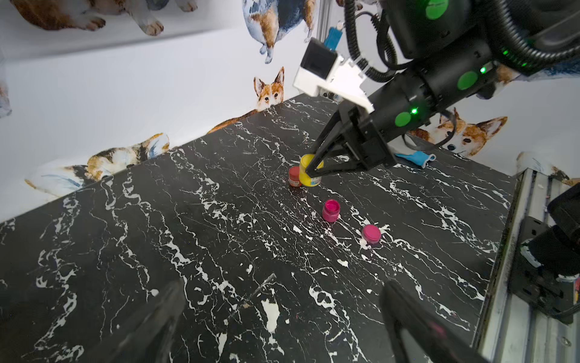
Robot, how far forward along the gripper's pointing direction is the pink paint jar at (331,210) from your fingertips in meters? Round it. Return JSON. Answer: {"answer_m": 0.27}
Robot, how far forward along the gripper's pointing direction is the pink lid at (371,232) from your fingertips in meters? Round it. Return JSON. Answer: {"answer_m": 0.24}
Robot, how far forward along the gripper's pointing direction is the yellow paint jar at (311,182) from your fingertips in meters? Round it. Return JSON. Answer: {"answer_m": 0.19}
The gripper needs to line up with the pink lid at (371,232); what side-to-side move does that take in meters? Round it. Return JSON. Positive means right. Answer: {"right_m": 0.17}
